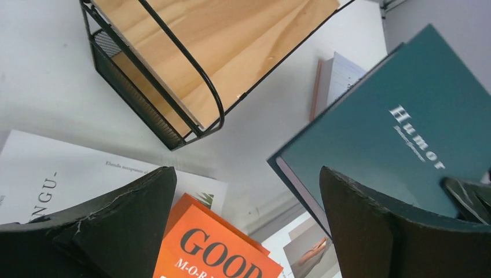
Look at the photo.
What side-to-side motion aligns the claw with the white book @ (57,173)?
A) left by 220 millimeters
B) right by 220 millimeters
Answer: A
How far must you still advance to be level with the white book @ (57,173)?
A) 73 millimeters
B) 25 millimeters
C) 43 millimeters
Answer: A
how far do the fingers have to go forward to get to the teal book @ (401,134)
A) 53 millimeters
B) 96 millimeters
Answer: B
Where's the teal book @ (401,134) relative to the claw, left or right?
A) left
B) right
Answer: B
